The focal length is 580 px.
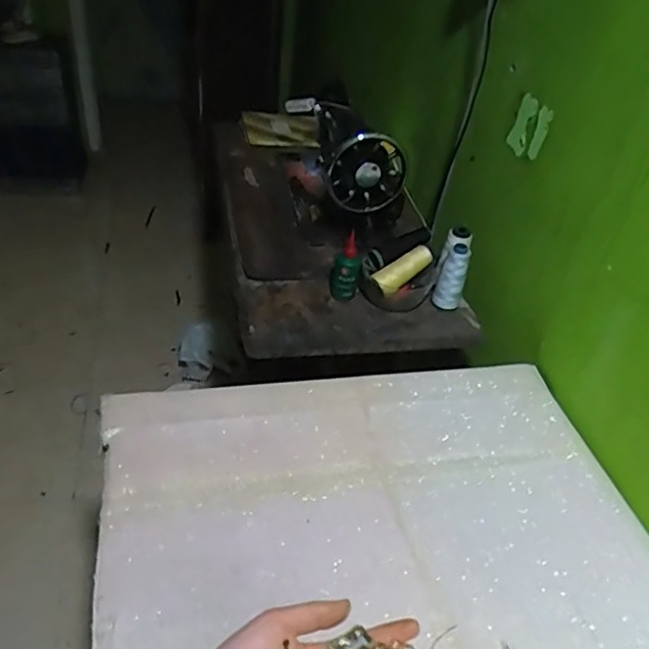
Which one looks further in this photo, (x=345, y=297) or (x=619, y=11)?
(x=345, y=297)

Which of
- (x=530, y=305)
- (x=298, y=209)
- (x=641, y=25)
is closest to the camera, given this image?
(x=641, y=25)

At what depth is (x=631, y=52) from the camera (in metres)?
0.670

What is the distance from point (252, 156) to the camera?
1244mm

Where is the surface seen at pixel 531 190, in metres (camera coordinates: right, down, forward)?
(0.308, -0.200, 0.868)

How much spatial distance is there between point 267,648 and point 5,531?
128.1 centimetres

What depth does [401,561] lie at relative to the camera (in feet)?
2.030

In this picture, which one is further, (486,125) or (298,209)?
(298,209)

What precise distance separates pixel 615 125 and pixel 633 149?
5.0cm

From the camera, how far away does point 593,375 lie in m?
0.750

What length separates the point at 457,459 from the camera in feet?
2.385

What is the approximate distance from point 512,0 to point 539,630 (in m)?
0.823

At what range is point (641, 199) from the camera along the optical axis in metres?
0.654

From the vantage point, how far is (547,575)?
2.028ft

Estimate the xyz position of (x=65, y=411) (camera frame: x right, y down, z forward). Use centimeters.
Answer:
(-71.7, 24.2, 161.8)

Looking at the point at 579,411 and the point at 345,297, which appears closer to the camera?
the point at 579,411

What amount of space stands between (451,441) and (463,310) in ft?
0.933

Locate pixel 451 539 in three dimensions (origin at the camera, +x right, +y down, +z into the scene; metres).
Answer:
(0.141, 0.238, 0.647)

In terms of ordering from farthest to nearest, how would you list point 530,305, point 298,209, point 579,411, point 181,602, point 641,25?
1. point 298,209
2. point 530,305
3. point 579,411
4. point 641,25
5. point 181,602

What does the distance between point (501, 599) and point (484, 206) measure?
24.30 inches

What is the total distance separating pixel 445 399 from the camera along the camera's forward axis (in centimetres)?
78.7

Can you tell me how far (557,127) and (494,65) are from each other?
16.4 cm

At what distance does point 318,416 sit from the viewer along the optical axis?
0.760m
